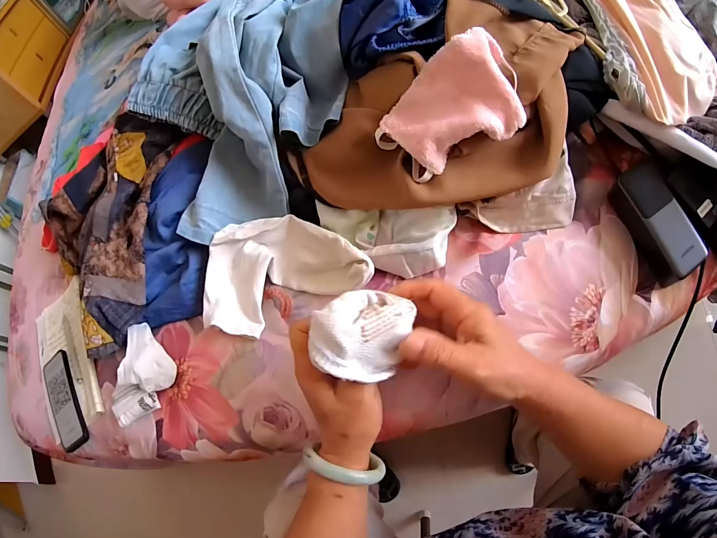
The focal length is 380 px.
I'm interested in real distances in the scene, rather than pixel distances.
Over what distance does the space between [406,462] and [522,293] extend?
0.620 meters

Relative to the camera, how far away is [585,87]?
1.014 feet

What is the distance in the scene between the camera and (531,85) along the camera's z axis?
29.4 centimetres

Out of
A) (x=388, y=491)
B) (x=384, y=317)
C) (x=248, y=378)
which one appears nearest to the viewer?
(x=384, y=317)

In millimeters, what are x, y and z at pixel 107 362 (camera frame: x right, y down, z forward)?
(-375, 153, 465)

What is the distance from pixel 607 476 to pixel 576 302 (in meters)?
0.181

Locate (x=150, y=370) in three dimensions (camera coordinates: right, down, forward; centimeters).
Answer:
(-24.5, 12.7, 39.1)

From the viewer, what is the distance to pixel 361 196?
377 mm

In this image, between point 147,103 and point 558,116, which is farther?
point 147,103

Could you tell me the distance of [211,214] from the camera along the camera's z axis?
0.419 m

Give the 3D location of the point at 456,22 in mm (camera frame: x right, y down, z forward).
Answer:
(96, -233, 297)

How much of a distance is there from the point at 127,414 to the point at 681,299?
2.208 feet

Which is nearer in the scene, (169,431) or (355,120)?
(355,120)

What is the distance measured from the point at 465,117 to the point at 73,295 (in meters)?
0.651

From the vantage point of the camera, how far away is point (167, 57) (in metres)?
0.408

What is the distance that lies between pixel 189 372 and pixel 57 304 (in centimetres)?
36.9

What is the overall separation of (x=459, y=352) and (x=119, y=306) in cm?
40.3

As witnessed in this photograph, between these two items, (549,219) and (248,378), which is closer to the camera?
(549,219)

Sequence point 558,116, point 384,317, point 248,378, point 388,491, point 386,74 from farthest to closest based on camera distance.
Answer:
1. point 388,491
2. point 248,378
3. point 386,74
4. point 558,116
5. point 384,317

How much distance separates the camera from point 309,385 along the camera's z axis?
0.961 ft

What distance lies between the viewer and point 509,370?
0.261 metres

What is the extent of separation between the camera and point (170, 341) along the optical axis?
44.0 centimetres

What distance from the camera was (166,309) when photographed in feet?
1.437
